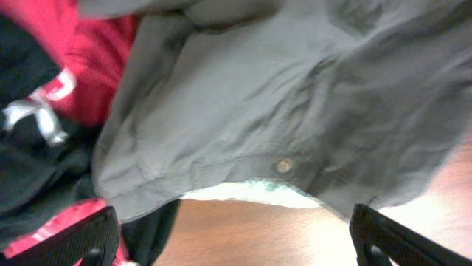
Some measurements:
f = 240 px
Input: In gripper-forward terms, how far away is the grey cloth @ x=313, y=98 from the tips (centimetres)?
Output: Only counting the approach direction, the grey cloth @ x=313, y=98 is forward of the fingertip plane by 23.8 centimetres.
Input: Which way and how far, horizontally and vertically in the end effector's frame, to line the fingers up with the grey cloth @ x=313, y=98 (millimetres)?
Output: The in-plane displacement from the gripper axis to the grey cloth @ x=313, y=98 amounts to 103 millimetres right and 27 millimetres down.
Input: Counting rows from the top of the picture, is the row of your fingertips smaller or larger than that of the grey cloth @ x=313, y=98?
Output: The row number is larger for the fingertips.
